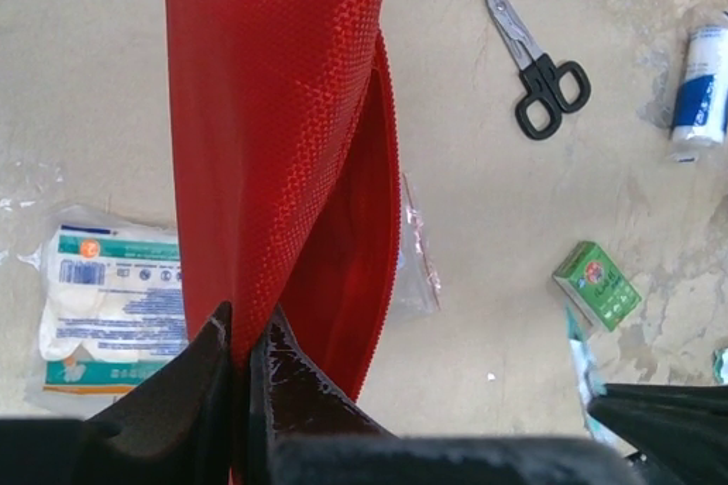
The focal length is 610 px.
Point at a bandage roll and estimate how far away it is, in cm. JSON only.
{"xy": [707, 79], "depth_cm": 42.1}
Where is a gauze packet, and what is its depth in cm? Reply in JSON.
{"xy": [106, 305], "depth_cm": 31.9}
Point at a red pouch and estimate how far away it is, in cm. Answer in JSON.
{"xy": [270, 107], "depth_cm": 9.6}
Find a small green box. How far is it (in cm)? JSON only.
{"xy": [597, 286], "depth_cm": 40.8}
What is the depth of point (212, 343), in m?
0.115
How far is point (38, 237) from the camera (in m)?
0.320
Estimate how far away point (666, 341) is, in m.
0.454
